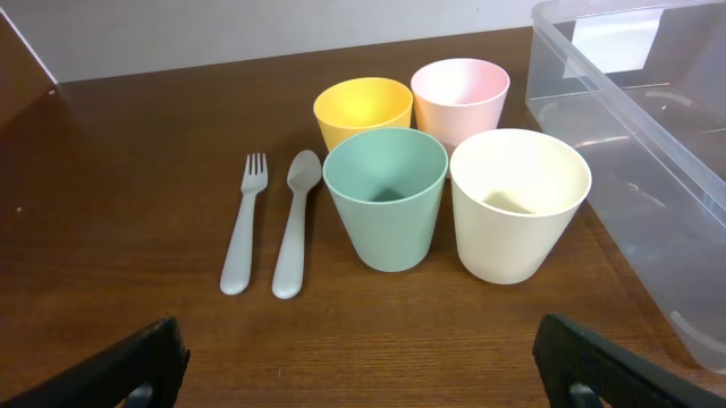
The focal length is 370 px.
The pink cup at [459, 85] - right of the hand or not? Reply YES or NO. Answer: YES
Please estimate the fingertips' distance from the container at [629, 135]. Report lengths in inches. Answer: About 8.7 in
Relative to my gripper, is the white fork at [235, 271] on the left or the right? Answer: Left
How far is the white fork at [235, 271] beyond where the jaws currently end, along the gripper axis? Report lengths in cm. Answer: About 16.2 cm
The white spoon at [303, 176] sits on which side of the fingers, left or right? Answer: Left
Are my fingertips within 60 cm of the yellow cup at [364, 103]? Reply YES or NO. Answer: YES
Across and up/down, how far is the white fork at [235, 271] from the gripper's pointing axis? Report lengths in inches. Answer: Left by 3.9 in, down by 3.9 in
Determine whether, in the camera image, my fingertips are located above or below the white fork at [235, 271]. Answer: Below
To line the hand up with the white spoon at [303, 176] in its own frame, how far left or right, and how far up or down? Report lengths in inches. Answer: Left by 2.3 in, down by 2.3 in
